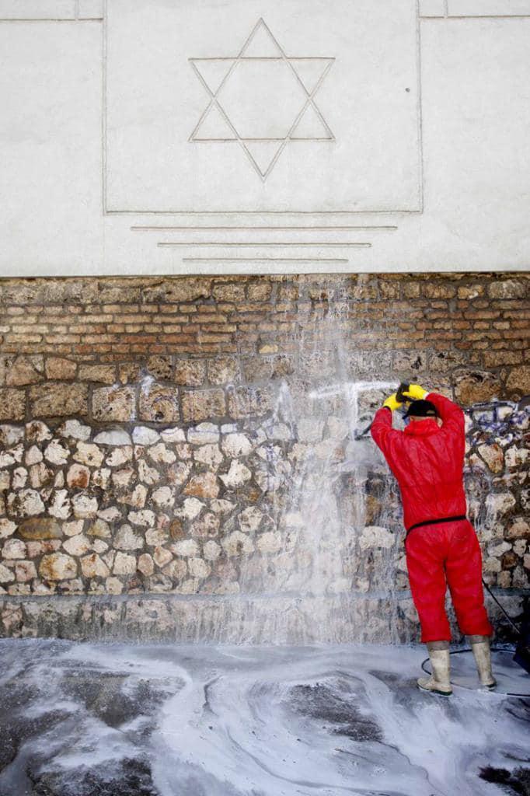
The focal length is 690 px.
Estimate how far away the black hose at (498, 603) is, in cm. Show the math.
Opposite edges: (482, 581), (519, 634)
Physical size: about 42.6 cm
Size in pixels = sqrt((519 - 482)^2 + (634 - 581)^2) = 65 px
Distance = focal length * physical size / size in pixels = 690 * 42.6 / 65 = 452.2 cm
